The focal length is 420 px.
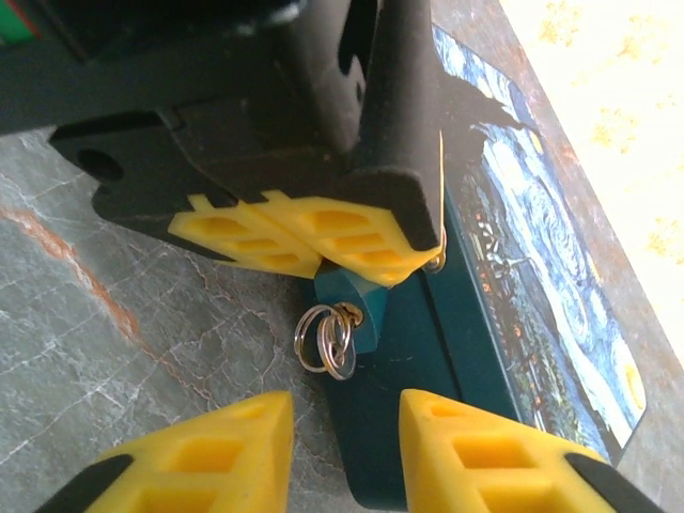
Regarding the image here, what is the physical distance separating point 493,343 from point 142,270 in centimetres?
11.9

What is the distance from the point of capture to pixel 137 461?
63mm

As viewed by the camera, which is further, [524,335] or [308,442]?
[308,442]

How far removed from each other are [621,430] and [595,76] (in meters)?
0.466

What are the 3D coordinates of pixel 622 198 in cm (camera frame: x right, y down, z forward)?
(32.8, -6.5, 49.1)

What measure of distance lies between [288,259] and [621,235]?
0.529 meters

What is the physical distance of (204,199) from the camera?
0.062 meters

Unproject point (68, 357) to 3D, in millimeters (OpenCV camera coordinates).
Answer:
(-84, 32, 126)

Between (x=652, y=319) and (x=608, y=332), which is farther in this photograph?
(x=652, y=319)

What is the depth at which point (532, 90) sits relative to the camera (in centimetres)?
46.8

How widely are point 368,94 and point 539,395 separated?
0.348ft

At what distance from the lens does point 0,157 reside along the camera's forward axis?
0.434 ft

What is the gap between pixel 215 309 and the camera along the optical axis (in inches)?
6.24

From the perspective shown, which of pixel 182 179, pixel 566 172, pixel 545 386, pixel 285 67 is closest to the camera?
pixel 285 67

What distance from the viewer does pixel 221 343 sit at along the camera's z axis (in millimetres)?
156

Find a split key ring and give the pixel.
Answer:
[326,342]

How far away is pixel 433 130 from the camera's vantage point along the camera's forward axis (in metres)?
0.062

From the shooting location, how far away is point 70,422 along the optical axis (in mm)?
121
